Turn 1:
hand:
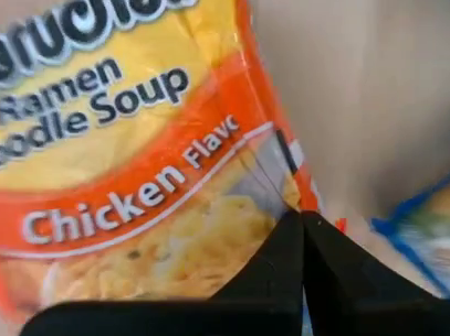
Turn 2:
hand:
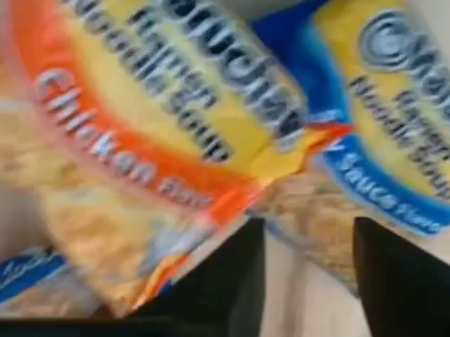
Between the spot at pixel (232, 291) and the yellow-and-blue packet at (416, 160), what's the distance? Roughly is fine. 0.13 m
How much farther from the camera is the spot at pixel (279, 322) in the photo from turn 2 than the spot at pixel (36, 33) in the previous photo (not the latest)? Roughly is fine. 0.12 m
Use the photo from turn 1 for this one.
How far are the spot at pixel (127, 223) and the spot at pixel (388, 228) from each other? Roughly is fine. 0.09 m
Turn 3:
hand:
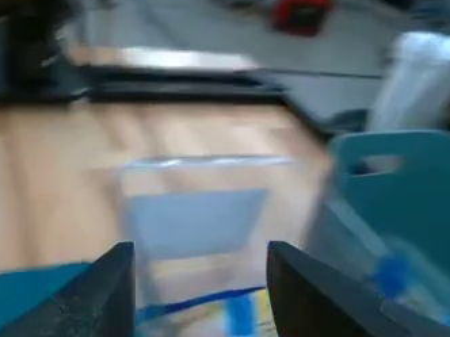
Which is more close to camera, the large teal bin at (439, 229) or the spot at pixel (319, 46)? the large teal bin at (439, 229)
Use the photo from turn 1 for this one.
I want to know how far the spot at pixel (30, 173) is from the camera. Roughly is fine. 0.12 m
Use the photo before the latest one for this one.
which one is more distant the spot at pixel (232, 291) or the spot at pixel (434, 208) the spot at pixel (434, 208)
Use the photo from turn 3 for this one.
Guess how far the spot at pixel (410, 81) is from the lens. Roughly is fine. 2.33 m
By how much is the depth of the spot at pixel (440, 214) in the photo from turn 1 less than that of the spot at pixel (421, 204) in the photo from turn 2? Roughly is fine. 0.05 m
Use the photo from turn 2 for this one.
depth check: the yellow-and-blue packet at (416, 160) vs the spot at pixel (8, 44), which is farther the yellow-and-blue packet at (416, 160)
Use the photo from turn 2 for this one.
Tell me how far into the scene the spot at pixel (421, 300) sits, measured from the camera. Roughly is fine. 0.06 m
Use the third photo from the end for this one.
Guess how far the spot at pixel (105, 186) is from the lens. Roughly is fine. 0.12 m
